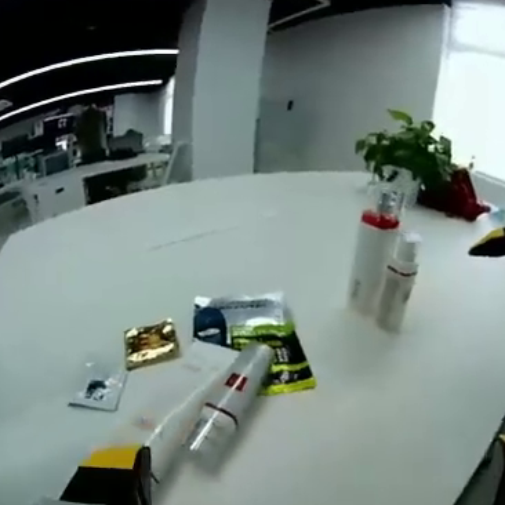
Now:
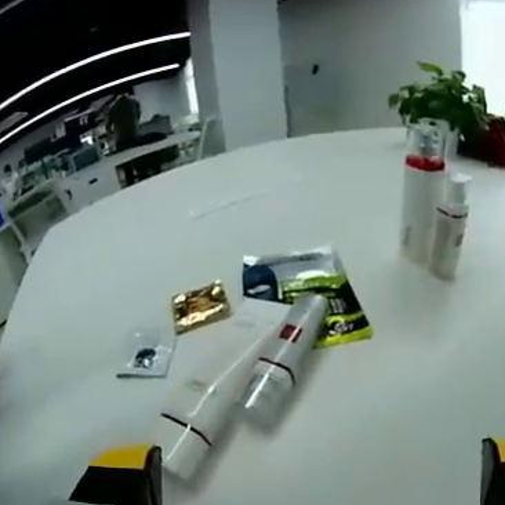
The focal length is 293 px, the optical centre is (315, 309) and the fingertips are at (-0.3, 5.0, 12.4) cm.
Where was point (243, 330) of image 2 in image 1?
[190, 374]
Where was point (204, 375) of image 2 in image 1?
[152, 415]
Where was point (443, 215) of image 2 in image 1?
[392, 273]
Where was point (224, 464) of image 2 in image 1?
[172, 499]
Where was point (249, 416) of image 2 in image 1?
[193, 457]
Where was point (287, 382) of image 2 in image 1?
[231, 428]
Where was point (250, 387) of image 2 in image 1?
[195, 430]
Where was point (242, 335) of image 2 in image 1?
[189, 379]
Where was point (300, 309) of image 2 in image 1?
[245, 359]
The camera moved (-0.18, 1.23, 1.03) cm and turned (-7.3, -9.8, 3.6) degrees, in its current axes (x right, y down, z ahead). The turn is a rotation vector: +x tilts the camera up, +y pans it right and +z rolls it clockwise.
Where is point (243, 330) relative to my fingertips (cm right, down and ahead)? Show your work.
Same point in image 1: (190, 374)
Lens distortion: too large to triangulate
Depth by eye ≈ 25.9 cm
Right of the camera = (x − centre x) × depth / focal length = (243 − 315) × 25.9 / 293 = -6.4 cm
Down from the camera = (y − centre y) × depth / focal length = (330 − 309) × 25.9 / 293 = 1.9 cm
Offset = (right, down, depth) − fingertips = (-6.4, 1.9, 25.9) − (-0.3, 5.0, 12.4) = (-6.1, -3.1, 13.5) cm
Between the fingers? no
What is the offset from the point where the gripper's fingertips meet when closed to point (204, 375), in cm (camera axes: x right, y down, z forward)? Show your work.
Same point in image 1: (152, 415)
Lens distortion: too large to triangulate
Depth by eye ≈ 20.8 cm
Right of the camera ≈ -8.4 cm
Down from the camera ≈ 5.0 cm
Offset = (right, down, depth) − fingertips = (-8.4, 5.0, 20.8) − (-0.3, 5.0, 12.4) = (-8.1, 0.0, 8.4) cm
Between the fingers? no
